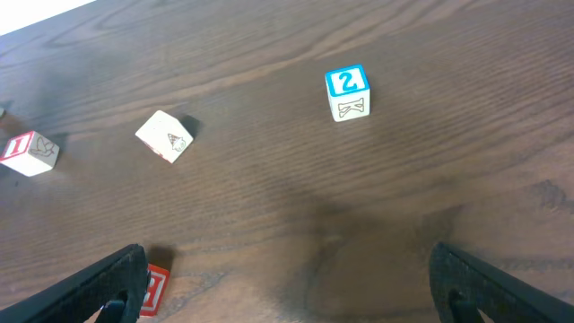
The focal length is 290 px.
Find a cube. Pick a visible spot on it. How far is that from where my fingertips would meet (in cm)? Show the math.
Where the fingertips would meet: at (283, 267), depth: about 9.5 cm
Cube: at (347, 84), depth: about 22.2 cm
Forward = object depth - fingertip depth = 22.2 - 9.5 = 12.7 cm
Right of the fingertips: about 4.8 cm
Down from the fingertips: about -9.2 cm
Total distance = sqrt(forward^2 + right^2 + down^2) = sqrt(12.7^2 + 4.8^2 + (-9.2)^2) = 16.4 cm
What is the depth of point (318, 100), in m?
0.260
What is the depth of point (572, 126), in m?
0.194
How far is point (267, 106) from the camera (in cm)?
27.1
